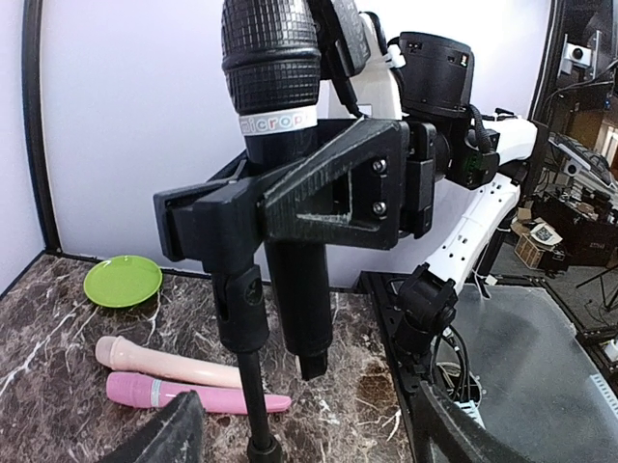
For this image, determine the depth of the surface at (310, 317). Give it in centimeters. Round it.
18
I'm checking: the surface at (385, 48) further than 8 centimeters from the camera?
Yes.
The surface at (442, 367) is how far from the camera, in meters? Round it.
0.48
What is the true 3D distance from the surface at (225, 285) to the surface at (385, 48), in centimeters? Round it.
15
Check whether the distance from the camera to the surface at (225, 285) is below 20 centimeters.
Yes.
